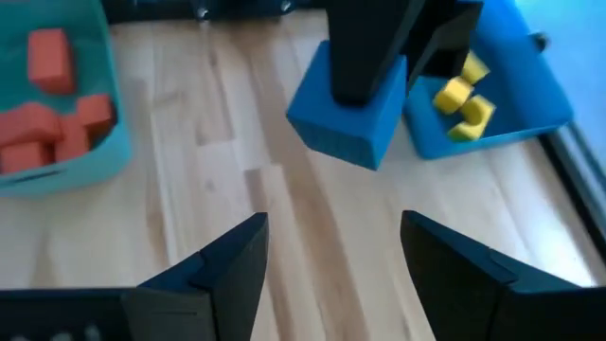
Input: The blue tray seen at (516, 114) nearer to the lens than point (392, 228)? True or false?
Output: false
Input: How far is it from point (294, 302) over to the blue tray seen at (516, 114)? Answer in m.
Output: ~0.40 m
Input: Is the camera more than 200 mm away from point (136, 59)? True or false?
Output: true
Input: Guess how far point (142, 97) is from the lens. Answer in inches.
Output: ~14 in
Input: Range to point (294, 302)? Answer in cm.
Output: ~31 cm
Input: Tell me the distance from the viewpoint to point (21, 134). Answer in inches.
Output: ~11 in
